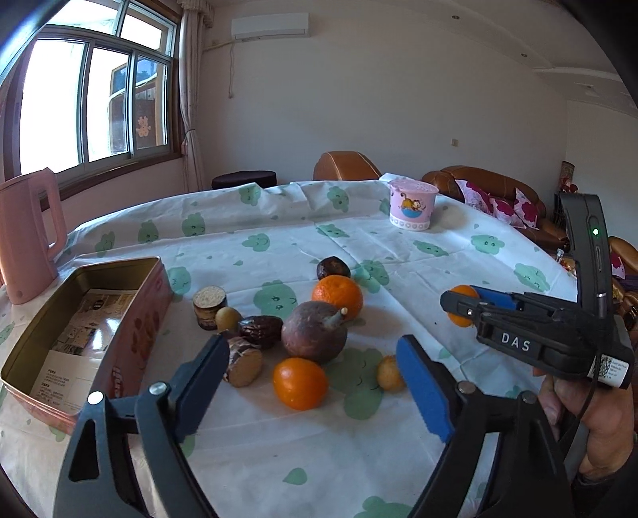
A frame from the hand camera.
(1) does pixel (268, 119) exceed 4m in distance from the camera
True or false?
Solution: False.
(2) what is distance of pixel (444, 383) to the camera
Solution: Approximately 0.070m.
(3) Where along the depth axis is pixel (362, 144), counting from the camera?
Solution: Approximately 2.262m.
